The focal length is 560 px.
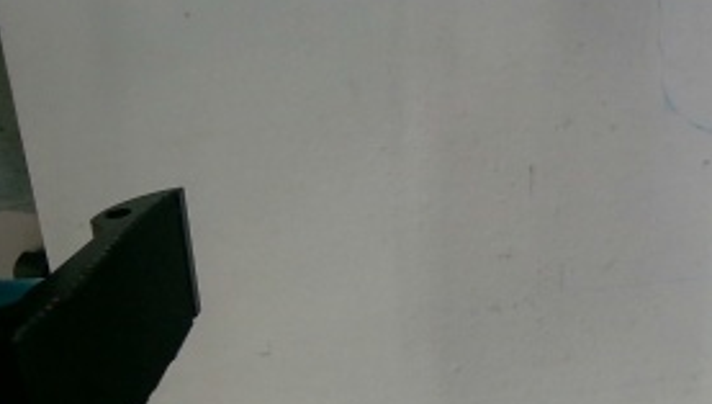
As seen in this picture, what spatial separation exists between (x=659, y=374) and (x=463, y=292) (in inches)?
4.41

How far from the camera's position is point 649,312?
273 millimetres

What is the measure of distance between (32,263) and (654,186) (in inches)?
37.86

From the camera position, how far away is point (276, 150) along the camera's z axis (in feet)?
0.87

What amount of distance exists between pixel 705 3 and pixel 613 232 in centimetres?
11.4

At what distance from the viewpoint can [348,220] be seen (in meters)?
0.27

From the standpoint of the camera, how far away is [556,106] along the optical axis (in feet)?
0.83

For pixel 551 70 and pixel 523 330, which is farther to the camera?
pixel 523 330

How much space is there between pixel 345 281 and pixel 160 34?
0.14 metres

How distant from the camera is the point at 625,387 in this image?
0.28 meters

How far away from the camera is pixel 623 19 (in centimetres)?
24.1

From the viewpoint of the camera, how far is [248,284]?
281mm

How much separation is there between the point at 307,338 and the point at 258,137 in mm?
103

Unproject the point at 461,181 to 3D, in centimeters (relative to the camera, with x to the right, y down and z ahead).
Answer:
(5.0, -1.0, 26.2)

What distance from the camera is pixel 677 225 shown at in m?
0.26

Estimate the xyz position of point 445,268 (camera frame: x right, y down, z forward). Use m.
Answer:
(0.045, 0.033, 0.273)

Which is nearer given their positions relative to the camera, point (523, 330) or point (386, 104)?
point (386, 104)

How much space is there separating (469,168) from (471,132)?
0.056ft

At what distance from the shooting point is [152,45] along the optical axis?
0.26 meters

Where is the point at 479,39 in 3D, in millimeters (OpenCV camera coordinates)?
(56, -74, 247)
